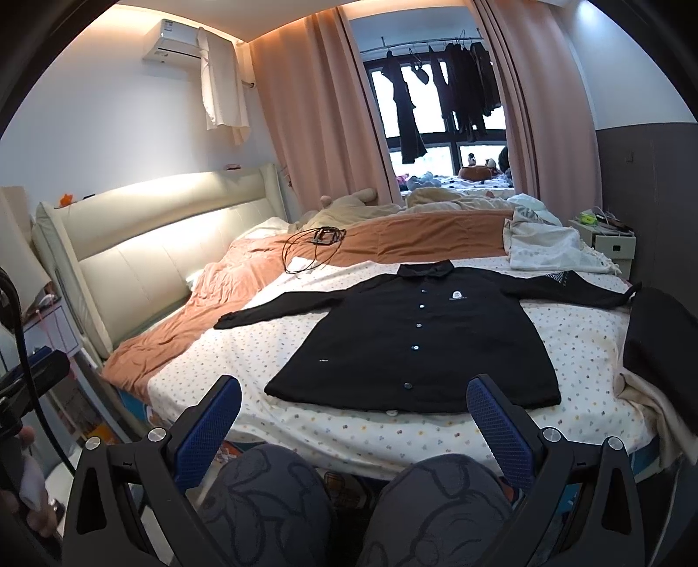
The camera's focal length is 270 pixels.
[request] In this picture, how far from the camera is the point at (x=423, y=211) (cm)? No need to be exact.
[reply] 116
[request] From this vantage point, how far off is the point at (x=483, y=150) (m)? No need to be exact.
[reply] 2.17
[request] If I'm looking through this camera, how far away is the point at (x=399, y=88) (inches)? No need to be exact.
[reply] 68
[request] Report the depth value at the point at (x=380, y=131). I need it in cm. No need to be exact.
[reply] 159
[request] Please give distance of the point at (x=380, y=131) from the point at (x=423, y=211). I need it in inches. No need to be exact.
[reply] 35
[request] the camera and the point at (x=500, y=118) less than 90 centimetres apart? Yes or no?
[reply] No
